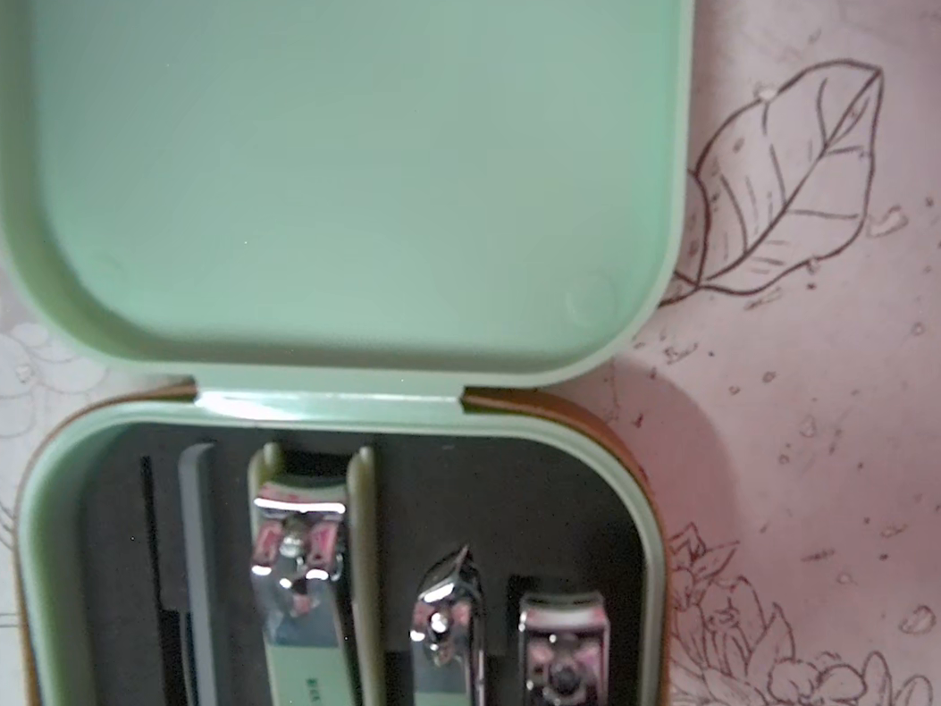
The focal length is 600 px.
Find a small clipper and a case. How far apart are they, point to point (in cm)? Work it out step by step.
Small clipper: pixel (450, 597), depth ≈ 10.3 cm
Case: pixel (337, 109), depth ≈ 10.1 cm
Difference across the image ≈ 7.9 cm
Depth difference = 10.3 - 10.1 = 0.2 cm
Straight-line distance = sqrt(difference across the image^2 + depth difference^2) = sqrt(7.9^2 + 0.2^2) = 7.9 cm
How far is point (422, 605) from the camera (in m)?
0.103
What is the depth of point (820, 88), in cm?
10.0
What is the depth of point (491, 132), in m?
0.102
